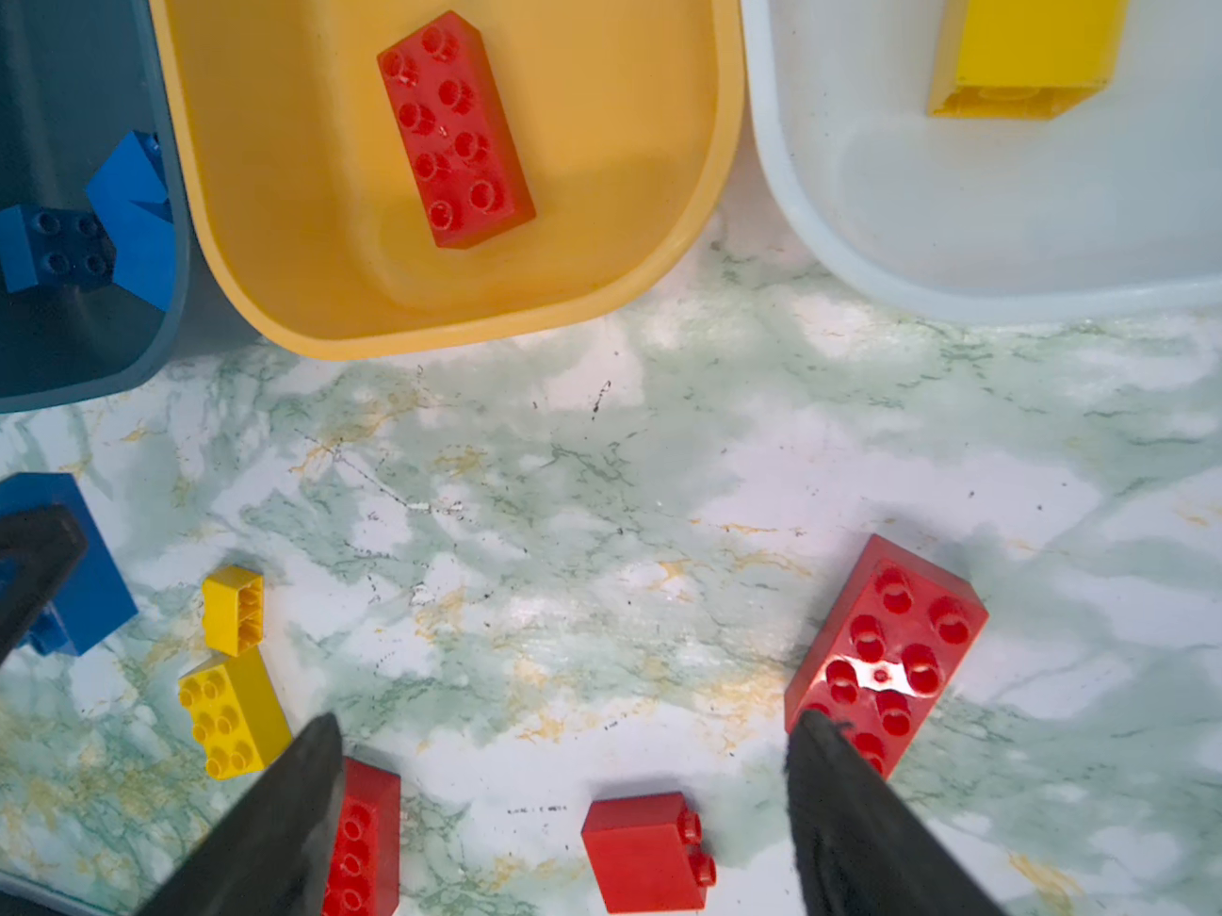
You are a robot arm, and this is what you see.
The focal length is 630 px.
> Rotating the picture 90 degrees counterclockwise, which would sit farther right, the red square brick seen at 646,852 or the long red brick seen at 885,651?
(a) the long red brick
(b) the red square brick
b
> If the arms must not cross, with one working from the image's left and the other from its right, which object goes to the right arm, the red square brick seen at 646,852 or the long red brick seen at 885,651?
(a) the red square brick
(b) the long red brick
b
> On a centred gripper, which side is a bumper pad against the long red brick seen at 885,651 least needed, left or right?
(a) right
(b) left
b
